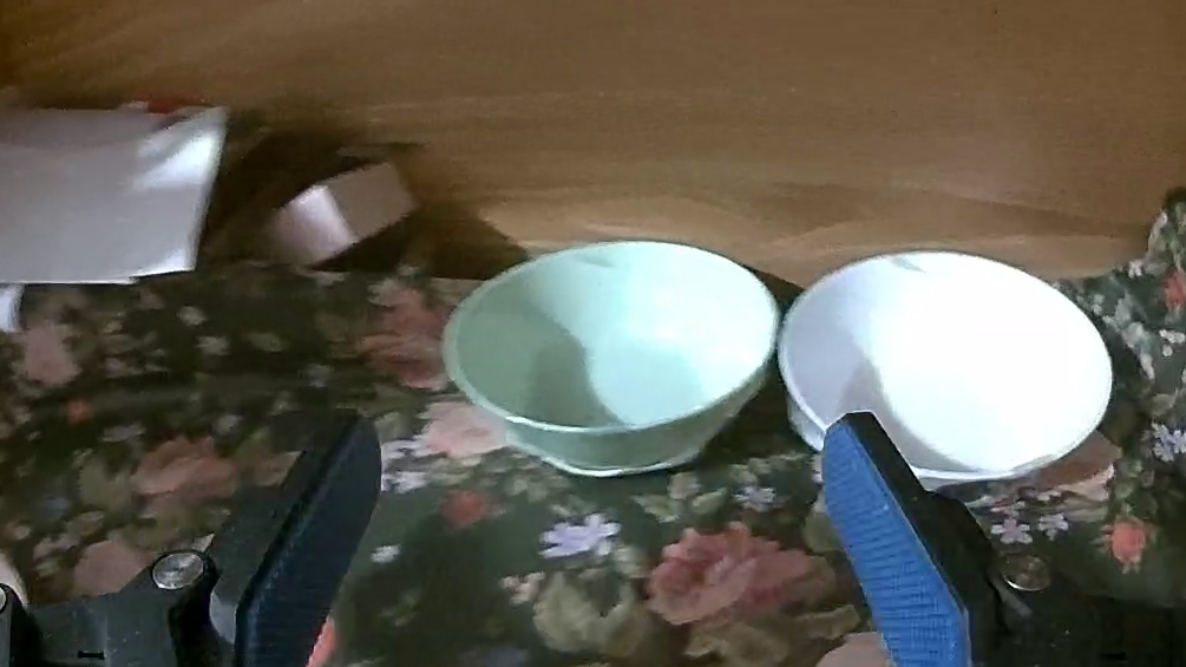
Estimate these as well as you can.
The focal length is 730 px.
Would the tape roll located at (347, 204) be narrow enough to fit between fingers spread 7cm apart? Write 1 for yes and 0 for no.
1

To place the tape roll located at (347, 204) at the white bowl located at (949, 364), which direction across the image would it travel, left or right?
right

To reach the mint green bowl located at (618, 358), which way would the tape roll located at (347, 204) need to slide across the image, right or left?
right

Where is the mint green bowl located at (618, 358) vertically in the frame compared to the tape roll located at (347, 204), up or down?
down

To bring the white bowl located at (949, 364) over to the tape roll located at (347, 204), does the robot need to move it down or up in the image?
up

